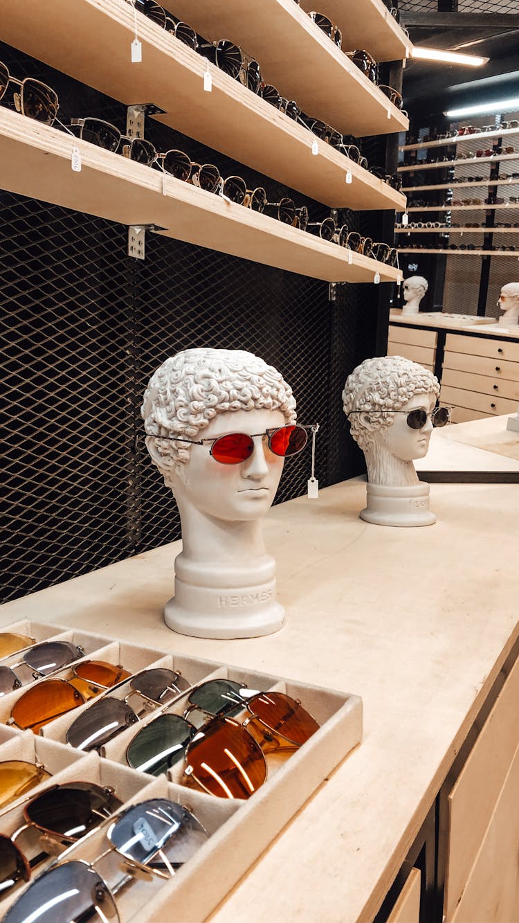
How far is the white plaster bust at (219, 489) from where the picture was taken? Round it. around 111 cm
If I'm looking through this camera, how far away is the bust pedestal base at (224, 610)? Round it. around 114 cm
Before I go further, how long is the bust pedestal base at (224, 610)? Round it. around 13 cm
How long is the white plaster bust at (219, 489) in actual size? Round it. around 30 cm
